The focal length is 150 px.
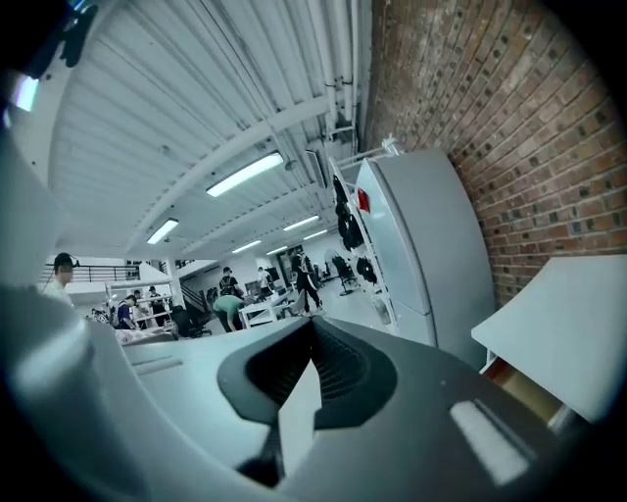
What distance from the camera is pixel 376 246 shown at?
1069 mm

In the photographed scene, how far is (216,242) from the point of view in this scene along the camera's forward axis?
13.327 feet

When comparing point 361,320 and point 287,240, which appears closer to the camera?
point 361,320

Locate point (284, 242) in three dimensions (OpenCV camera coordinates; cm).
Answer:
(-83.5, -5.4, 417.3)

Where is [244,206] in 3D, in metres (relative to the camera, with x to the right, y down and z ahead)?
(-1.666, -0.917, 3.306)

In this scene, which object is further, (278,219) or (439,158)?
(278,219)

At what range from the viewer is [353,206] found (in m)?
1.247

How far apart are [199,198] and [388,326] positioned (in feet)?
11.979

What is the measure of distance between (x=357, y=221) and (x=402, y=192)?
592 mm

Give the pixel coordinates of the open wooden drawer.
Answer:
(517, 385)

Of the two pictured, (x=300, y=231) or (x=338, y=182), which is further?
(x=300, y=231)

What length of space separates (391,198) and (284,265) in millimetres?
3823

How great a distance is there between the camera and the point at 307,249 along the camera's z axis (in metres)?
4.432

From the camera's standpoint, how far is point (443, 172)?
63.9 cm

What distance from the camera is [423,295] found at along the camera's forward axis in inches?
23.70

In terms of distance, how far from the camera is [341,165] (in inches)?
52.48

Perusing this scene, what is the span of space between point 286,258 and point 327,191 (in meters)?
2.171

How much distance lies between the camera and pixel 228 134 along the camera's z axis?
4.822 feet
